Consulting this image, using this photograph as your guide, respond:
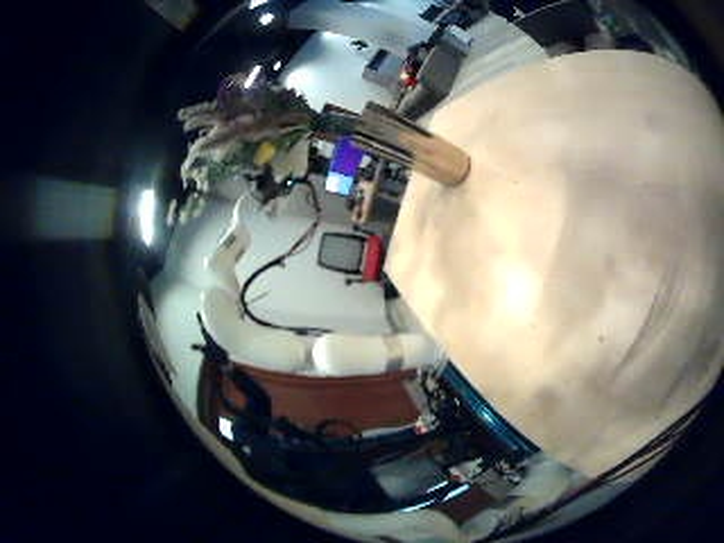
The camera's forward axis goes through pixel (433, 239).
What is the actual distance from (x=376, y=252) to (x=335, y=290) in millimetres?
850

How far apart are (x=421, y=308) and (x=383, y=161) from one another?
3.831 ft

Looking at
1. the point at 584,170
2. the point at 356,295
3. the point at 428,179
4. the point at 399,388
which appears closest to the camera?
the point at 584,170

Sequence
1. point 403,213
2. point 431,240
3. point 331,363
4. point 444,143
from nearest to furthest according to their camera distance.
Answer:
point 331,363 → point 444,143 → point 431,240 → point 403,213

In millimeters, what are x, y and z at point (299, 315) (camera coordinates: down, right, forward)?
(811, -1438, 1393)

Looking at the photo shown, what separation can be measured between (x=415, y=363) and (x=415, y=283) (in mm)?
224

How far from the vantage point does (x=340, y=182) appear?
1.73m

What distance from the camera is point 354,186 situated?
200.3cm

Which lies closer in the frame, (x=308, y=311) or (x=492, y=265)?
(x=492, y=265)

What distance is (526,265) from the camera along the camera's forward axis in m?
0.25

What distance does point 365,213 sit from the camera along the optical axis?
1.24 metres

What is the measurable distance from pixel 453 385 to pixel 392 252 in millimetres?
524

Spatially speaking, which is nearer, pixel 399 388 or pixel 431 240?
pixel 431 240

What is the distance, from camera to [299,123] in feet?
0.66

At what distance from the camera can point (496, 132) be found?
0.35 m

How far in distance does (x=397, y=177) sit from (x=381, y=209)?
0.52 meters

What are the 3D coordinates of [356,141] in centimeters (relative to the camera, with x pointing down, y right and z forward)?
(-19.7, -15.9, 29.3)

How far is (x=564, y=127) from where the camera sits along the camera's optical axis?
218 millimetres

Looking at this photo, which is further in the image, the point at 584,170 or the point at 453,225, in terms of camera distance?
the point at 453,225

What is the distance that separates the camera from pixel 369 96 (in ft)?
9.69

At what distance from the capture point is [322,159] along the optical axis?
95.51 inches

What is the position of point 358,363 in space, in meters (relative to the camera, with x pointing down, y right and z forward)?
(0.259, -0.160, 0.285)

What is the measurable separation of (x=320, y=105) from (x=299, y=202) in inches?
95.04
